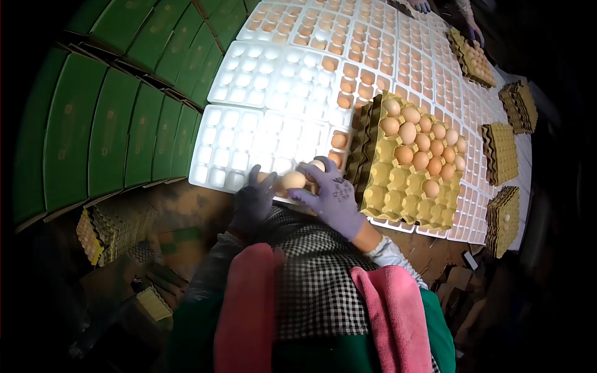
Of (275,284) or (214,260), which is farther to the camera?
(214,260)

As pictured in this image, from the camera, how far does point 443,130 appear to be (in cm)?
35.3

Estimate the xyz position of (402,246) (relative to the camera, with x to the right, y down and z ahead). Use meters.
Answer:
(0.924, 0.479, 1.543)

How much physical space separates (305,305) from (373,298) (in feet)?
0.289

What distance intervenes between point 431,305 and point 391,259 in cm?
12.2

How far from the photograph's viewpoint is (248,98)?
484 mm

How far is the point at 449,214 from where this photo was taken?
406mm

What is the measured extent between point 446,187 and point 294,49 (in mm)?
601

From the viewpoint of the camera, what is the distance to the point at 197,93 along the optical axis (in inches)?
15.80

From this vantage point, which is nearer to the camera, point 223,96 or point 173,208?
point 223,96

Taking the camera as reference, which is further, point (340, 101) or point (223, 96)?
point (340, 101)

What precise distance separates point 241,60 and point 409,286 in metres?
0.692

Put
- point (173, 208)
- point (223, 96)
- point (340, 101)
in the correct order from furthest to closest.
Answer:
point (173, 208)
point (340, 101)
point (223, 96)

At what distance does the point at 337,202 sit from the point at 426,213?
0.260 meters

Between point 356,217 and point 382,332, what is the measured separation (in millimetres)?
197

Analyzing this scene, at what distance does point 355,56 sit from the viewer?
0.512 meters

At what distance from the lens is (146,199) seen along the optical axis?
3.930 feet

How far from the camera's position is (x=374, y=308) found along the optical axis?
0.192 meters

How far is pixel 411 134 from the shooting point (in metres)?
0.348

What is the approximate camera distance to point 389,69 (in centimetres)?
52.9

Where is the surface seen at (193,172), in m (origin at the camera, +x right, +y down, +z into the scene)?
(-0.319, -0.065, 0.494)

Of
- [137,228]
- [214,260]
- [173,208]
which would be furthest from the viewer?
[173,208]

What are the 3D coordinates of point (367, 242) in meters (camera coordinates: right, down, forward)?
(0.115, 0.085, 0.316)
